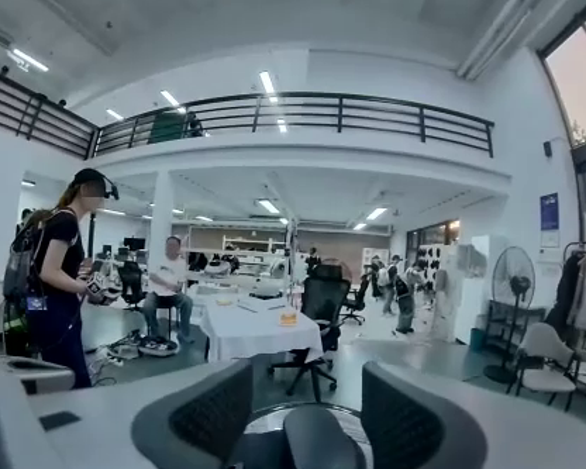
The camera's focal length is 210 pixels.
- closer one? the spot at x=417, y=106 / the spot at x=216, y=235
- The spot at x=417, y=106.
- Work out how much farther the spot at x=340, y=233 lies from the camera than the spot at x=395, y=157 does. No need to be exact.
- 11 ft.
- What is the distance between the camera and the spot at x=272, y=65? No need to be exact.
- 14 ft.
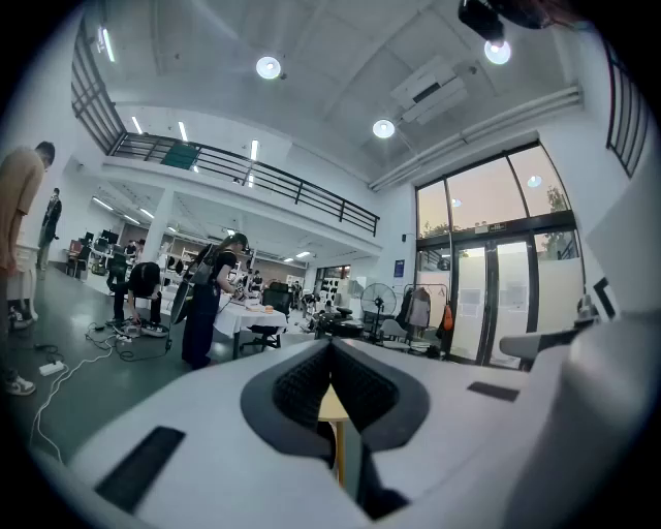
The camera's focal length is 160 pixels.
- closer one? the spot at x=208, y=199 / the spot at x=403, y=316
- The spot at x=208, y=199.
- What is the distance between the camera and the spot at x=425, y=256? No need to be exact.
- 12 ft.
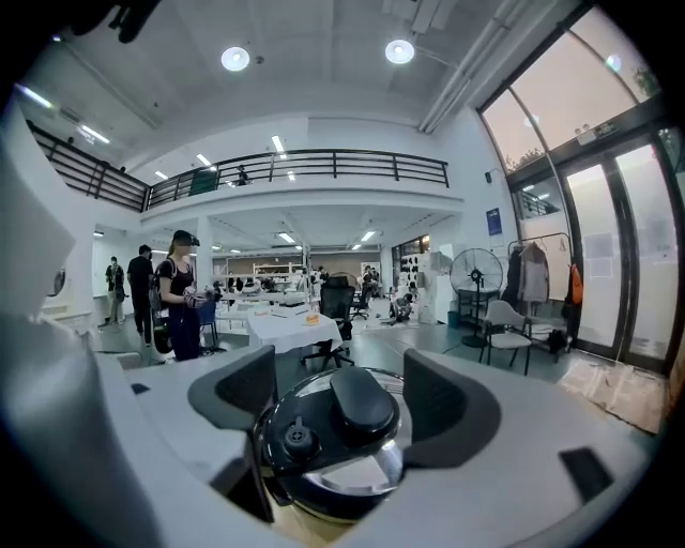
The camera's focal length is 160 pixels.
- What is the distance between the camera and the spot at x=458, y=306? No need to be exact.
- 9 ft.
